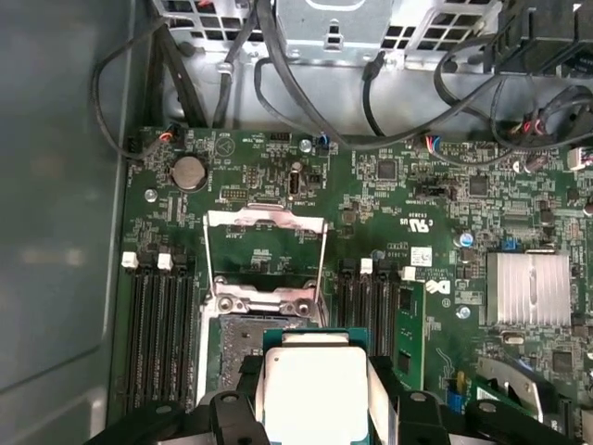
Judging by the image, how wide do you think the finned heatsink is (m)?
Around 0.045 m, I'd say.
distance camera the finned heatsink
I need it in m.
That's 0.213 m.
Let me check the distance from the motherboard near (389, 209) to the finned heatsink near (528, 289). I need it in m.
I get 0.093 m.
